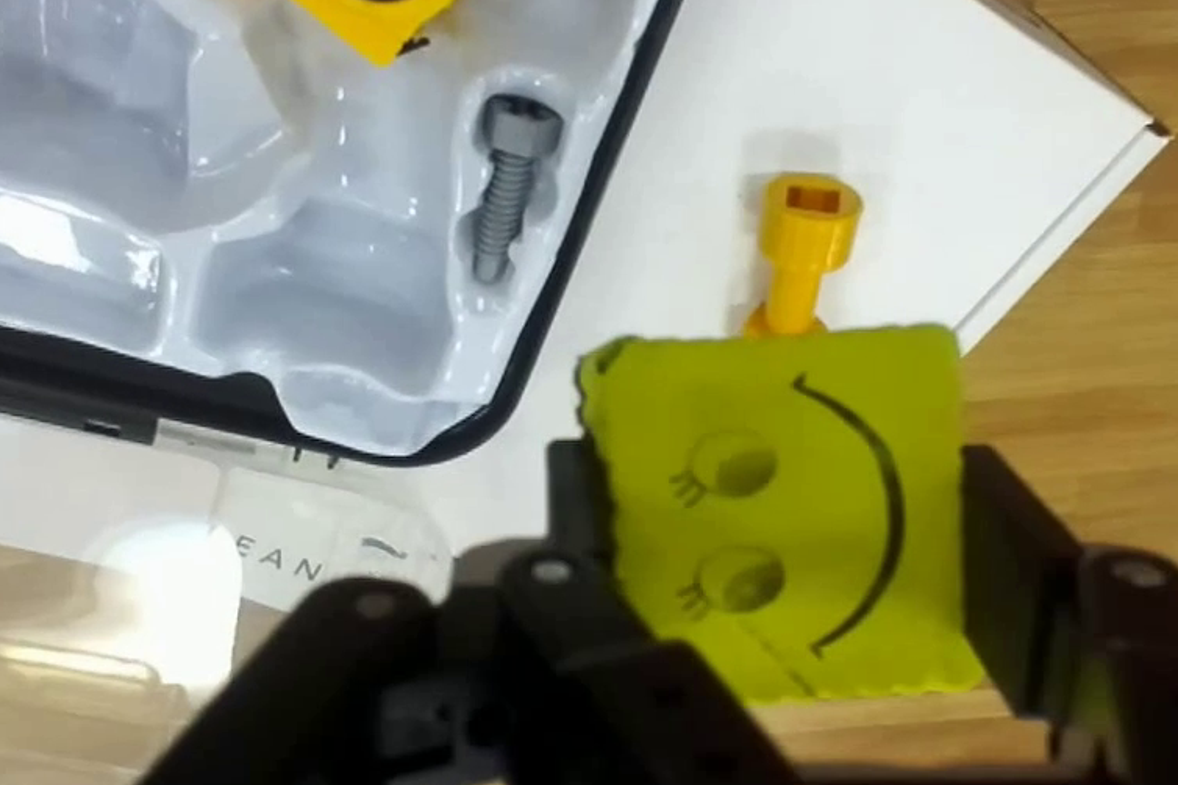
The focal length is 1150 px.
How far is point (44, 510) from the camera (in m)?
0.447
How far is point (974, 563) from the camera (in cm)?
15.3
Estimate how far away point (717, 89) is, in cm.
34.5
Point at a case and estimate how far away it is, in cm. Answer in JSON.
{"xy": [53, 82], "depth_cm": 31.0}
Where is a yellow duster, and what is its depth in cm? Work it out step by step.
Position in the image: (783, 510)
Endpoints: (766, 336), (794, 701)
Size in pixels = sqrt((794 - 766)^2 + (701 - 336)^2) = 366 px
Actual size ≈ 4.9 cm
Depth = focal length * actual size / size in pixels = 1150 * 4.9 / 366 = 15.4 cm
